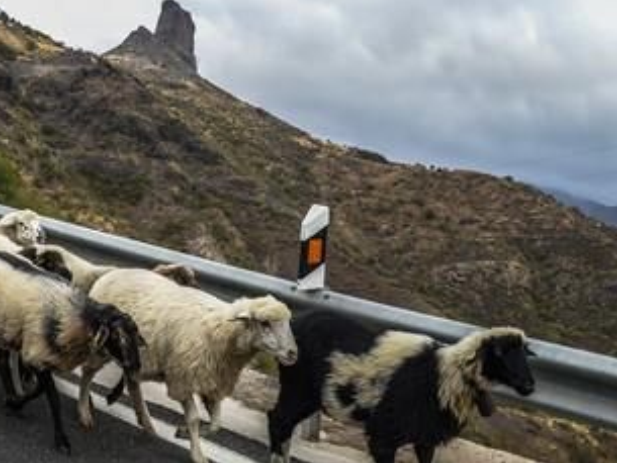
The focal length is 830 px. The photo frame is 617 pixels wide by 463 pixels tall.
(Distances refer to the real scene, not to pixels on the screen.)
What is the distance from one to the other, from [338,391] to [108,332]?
1.38m

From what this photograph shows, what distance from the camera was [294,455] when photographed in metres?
5.06

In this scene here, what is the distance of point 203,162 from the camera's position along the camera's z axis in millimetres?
76938

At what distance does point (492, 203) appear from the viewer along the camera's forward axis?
80667 millimetres

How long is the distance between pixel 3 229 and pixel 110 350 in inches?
95.0

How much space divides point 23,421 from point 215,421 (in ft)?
3.89

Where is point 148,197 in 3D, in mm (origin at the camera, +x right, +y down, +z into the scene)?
(-12158, -2594, 62316)

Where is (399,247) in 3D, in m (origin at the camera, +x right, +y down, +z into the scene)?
(7.01, 1.24, 68.18)

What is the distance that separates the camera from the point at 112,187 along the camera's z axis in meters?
62.5

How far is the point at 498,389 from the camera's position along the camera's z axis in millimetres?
4764

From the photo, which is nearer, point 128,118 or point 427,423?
point 427,423

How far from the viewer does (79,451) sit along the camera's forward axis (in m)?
4.59

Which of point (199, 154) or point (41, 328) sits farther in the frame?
point (199, 154)

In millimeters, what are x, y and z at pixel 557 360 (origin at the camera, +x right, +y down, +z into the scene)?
(1275, 670, 4648)

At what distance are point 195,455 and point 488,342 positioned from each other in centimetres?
171

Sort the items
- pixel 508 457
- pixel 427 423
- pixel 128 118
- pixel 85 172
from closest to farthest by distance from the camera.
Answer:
pixel 427 423 < pixel 508 457 < pixel 85 172 < pixel 128 118

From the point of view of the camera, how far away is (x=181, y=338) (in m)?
5.25

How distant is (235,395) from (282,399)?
94cm

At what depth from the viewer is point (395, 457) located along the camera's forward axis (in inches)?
194

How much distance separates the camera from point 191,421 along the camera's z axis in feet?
15.8

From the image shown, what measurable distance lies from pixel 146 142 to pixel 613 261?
3964 centimetres

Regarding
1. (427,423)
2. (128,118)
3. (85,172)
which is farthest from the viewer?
(128,118)
